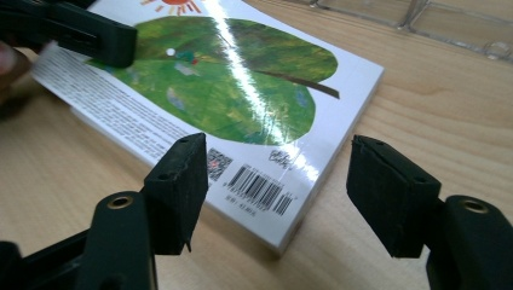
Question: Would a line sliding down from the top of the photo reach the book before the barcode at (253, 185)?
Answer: yes

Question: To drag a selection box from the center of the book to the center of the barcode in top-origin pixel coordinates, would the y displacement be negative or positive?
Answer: positive

